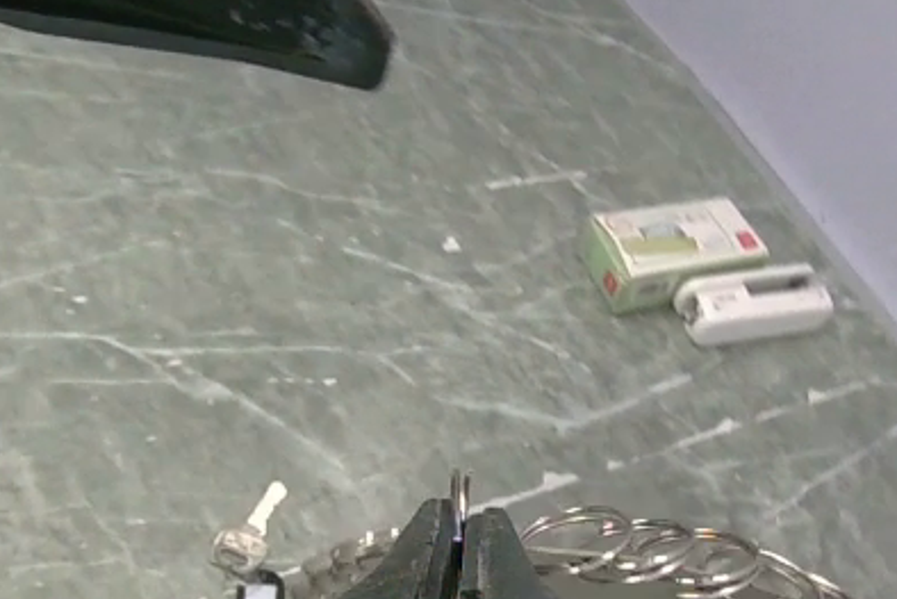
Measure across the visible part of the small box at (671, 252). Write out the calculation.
True size ~ 11.8 cm
Edge pixels: (587, 266), (761, 239)
Size in the image = sqrt((761 - 587)**2 + (266 - 239)**2) = 176 px
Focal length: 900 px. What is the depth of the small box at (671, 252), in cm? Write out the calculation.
Depth = focal length * true size / size in the image = 900 * 11.8 / 176 = 60.3 cm
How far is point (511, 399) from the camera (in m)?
0.516
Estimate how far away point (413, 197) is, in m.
0.594
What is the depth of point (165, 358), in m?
0.482
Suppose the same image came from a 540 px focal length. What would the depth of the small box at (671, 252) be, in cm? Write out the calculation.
Depth = focal length * true size / size in the image = 540 * 11.8 / 176 = 36.2 cm
